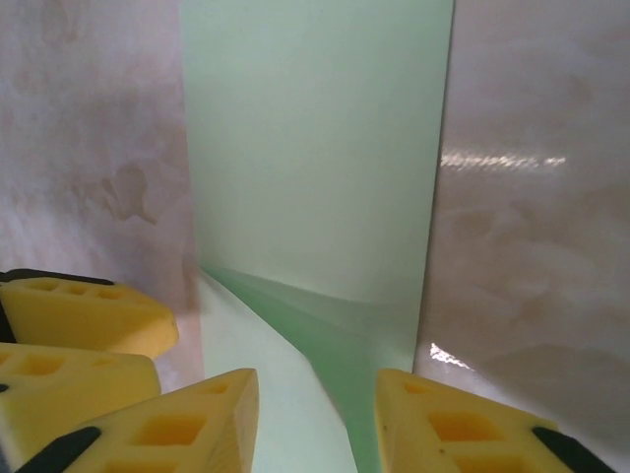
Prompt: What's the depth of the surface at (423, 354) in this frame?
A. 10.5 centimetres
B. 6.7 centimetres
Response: A.

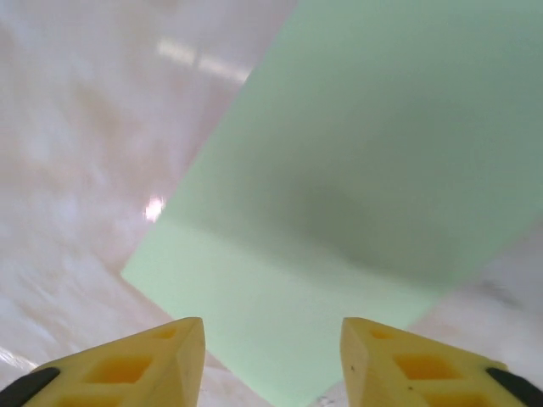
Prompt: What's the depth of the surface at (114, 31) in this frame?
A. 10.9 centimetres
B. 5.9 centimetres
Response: A.

